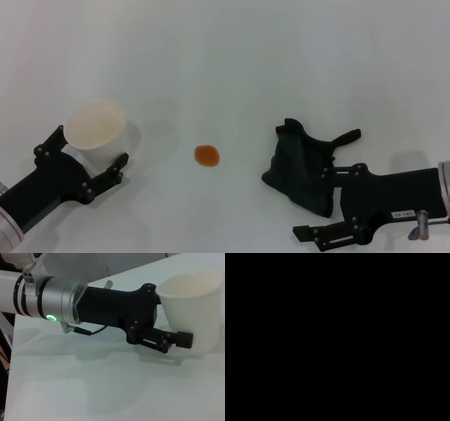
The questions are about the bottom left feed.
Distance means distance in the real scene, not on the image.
As the crow flies, point <121, 304> to point <34, 355> is 18 centimeters.
The distance between the lens and point <172, 308> is 37 centimeters.
From the look of it, point <146, 370> is 40 centimeters from the camera.
